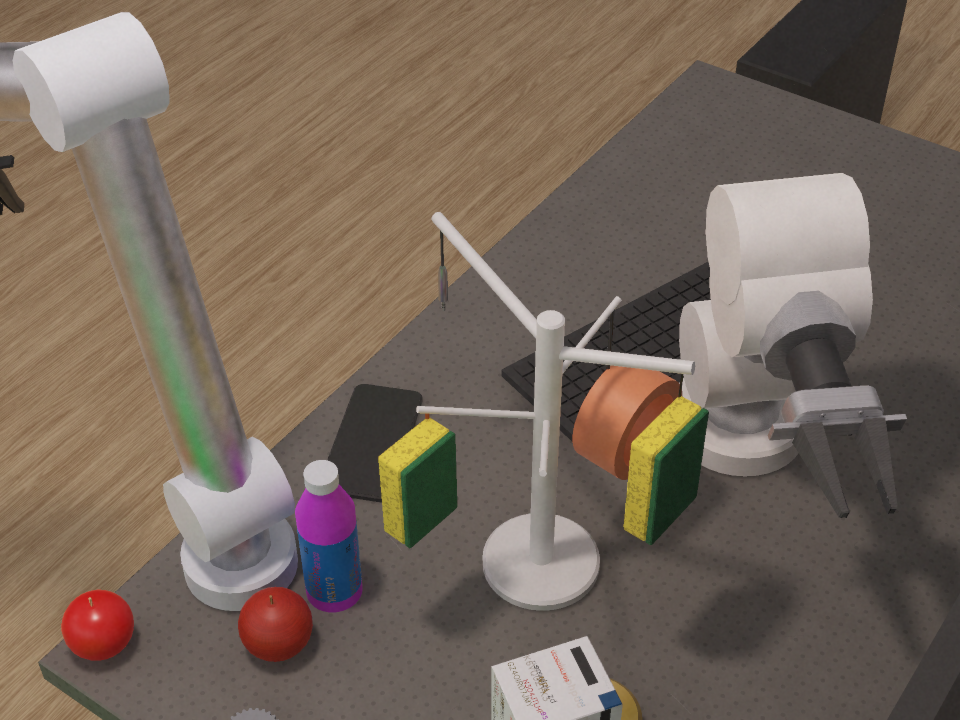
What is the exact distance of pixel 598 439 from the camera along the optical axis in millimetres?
1311

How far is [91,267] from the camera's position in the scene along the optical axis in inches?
109.35

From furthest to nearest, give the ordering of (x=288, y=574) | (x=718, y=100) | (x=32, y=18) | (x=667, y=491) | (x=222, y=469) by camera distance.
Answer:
(x=32, y=18), (x=718, y=100), (x=288, y=574), (x=222, y=469), (x=667, y=491)

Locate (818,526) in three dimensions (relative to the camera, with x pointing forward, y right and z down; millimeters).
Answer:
(1444, 335, 165)

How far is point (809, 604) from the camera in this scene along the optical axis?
1376mm

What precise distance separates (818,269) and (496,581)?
415mm

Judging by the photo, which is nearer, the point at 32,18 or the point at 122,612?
the point at 122,612

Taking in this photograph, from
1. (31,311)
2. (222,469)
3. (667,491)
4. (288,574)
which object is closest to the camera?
(667,491)

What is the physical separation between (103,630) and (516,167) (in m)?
1.867

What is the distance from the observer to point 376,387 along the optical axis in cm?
157.6

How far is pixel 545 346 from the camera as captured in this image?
3.925 feet

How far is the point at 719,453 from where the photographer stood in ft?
4.834

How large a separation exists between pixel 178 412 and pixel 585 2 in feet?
8.045

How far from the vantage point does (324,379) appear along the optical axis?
2.555 meters

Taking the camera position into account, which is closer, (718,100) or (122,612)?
(122,612)

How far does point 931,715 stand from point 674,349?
85.9 cm

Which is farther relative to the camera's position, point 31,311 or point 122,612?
point 31,311

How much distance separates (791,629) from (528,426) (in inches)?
13.89

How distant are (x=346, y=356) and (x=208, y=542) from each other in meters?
1.316

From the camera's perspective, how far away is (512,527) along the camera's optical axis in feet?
4.680

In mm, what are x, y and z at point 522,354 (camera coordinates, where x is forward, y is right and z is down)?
(1625, 47, -6)

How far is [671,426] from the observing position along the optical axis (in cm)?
116.7

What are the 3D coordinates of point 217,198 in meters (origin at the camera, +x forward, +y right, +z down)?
(2.932, -0.527, -0.324)
